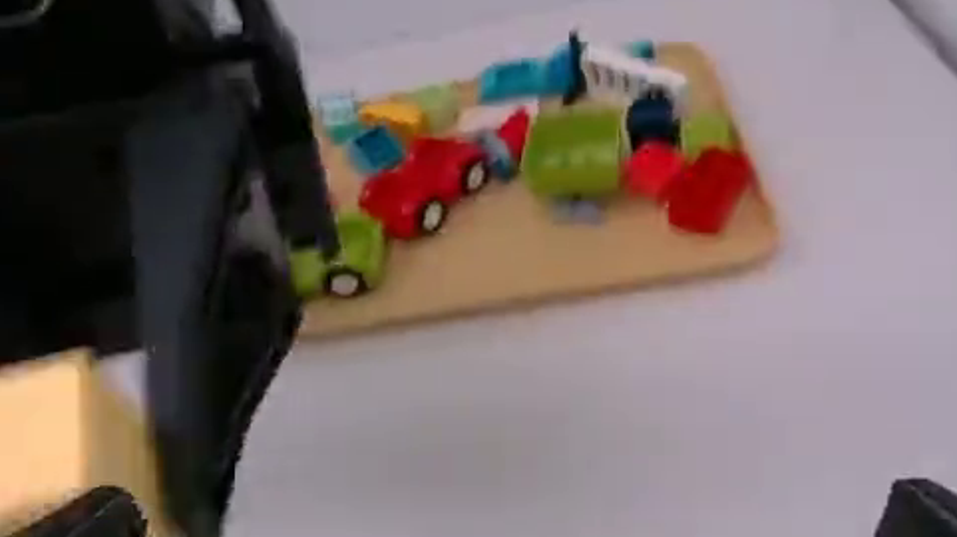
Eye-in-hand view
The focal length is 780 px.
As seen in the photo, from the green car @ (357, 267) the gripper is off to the right.
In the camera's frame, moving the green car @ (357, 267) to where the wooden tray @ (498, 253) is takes 9 cm to the right, 1 cm up and 2 cm forward.
